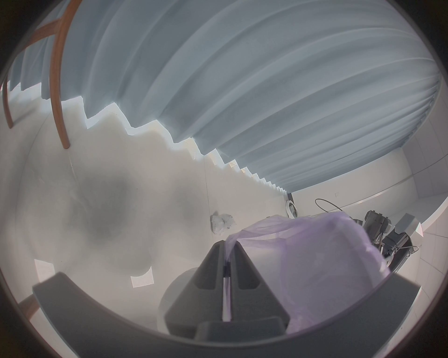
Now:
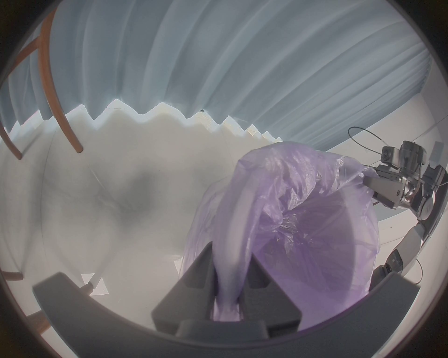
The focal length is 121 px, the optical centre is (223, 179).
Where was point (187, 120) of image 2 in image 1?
[174, 144]
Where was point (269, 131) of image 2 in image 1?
[248, 167]
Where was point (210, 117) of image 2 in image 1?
[196, 146]
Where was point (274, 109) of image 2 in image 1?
[256, 150]
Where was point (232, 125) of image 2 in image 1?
[215, 157]
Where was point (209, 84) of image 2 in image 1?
[203, 119]
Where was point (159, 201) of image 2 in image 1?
[131, 217]
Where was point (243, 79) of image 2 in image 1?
[234, 121]
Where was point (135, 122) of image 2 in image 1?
[126, 133]
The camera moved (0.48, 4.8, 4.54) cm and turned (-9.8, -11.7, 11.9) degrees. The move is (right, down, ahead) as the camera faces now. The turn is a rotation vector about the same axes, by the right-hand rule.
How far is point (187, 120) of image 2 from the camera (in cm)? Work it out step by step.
In image 1: (174, 144)
Lens distortion: too large to triangulate
Depth by eye ~ 53.6 cm
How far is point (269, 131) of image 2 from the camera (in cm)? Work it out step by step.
In image 1: (248, 167)
Lens distortion: small
Without the rotation = (248, 167) rotated by (9.8, 11.7, -11.9) degrees = (271, 136)
Shift in y = 136 - 131 = 5 px, too small to triangulate
Depth by eye ~ 89.8 cm
